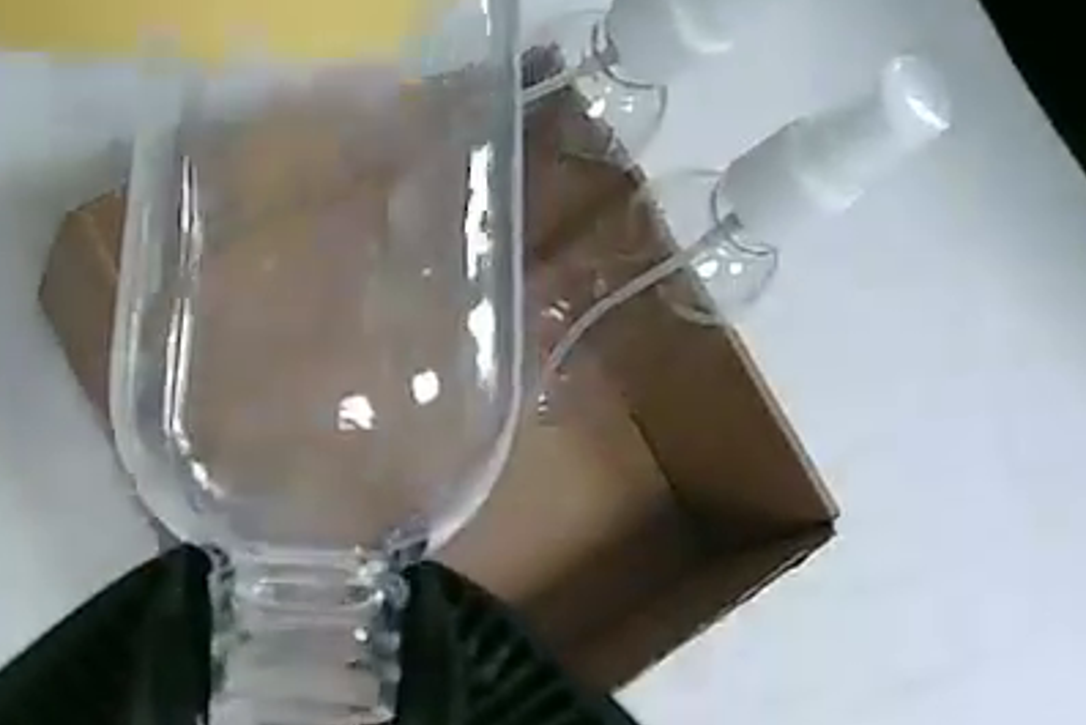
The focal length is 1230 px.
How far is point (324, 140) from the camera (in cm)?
13.2
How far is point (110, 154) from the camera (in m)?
0.342
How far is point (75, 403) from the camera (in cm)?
31.7
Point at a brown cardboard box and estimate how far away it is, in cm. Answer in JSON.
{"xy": [644, 510], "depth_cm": 35.3}
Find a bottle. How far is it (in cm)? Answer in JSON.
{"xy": [315, 335], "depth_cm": 13.1}
